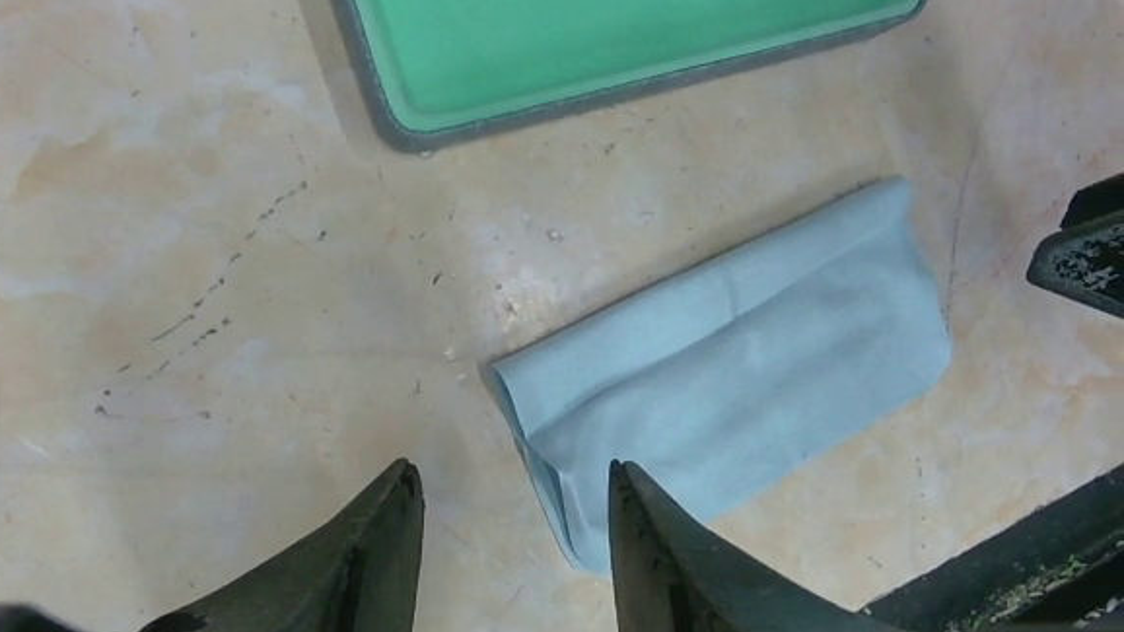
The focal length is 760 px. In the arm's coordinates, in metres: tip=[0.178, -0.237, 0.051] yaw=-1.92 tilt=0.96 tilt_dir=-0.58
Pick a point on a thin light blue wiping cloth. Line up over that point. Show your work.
Thin light blue wiping cloth: pixel (732, 372)
Spot straight below the gripper: (468, 470)
Error right in the picture ≈ 0.074 m
Error up in the picture ≈ 0.025 m
Picture right, in the arm's axes = (cos(yaw), sin(yaw)) = (cos(-1.92), sin(-1.92)) = (-0.342, -0.940)
Picture up, in the arm's axes = (-sin(yaw), cos(yaw)) = (0.940, -0.342)
Move = error right · picture right + error up · picture up = 0.074 · (-0.342, -0.940) + 0.025 · (0.940, -0.342) = (-0.002, -0.078) m
New position = tip + move = (0.178, -0.237) + (-0.002, -0.078) = (0.176, -0.315) m
Length of the move = √((-0.002)² + (-0.078)²) = 0.078 m
Already lined up (within 0.02 m)? 0.078 ≥ 0.02, so no
